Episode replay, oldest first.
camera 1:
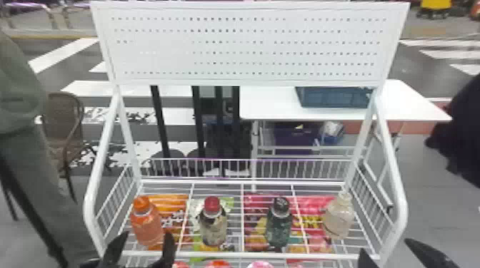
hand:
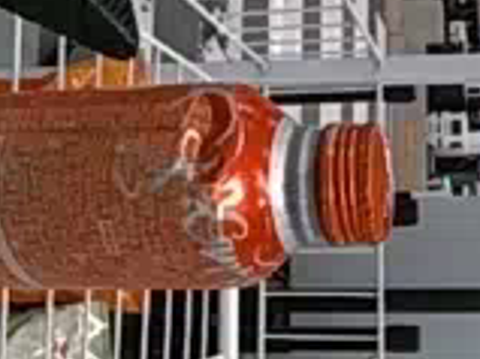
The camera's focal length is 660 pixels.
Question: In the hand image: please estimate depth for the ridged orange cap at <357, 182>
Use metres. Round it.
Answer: 0.2

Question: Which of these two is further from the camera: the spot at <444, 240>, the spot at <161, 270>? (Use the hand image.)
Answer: spot at <444, 240>

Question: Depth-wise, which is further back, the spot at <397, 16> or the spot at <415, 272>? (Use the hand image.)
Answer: spot at <397, 16>

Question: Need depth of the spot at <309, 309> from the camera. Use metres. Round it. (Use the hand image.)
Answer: 1.2

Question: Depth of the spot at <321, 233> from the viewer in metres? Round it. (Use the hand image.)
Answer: 0.2

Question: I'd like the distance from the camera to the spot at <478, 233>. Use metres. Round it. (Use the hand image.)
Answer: 1.9

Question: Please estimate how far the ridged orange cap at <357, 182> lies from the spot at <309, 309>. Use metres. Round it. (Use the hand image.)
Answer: 1.1

